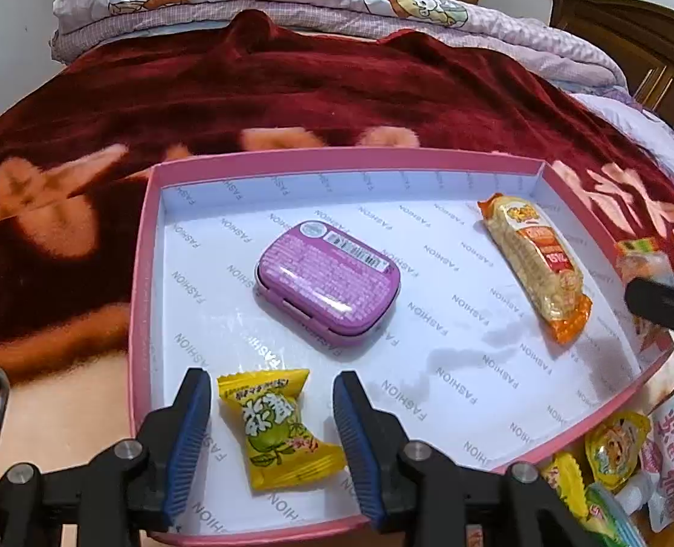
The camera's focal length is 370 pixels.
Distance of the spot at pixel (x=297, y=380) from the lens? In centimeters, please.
12.3 cm.
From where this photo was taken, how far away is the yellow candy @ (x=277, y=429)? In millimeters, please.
109 mm.
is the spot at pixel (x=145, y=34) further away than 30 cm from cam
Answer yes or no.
Yes.
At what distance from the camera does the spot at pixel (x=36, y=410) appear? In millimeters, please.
108 mm.
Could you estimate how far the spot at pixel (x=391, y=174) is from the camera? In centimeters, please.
22.1 cm.
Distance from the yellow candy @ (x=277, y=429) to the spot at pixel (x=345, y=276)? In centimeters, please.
7.1 cm.
